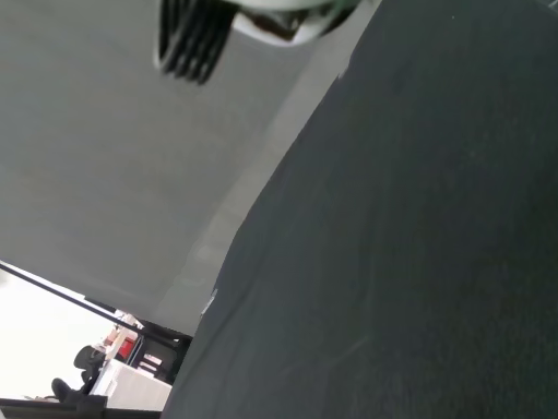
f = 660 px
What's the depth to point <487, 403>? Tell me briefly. 173 mm, roughly.
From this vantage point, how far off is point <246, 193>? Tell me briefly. 2008 mm, roughly.
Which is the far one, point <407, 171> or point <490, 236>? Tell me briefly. Point <407, 171>, it's more distant.
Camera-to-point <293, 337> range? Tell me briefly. 385 mm or so.
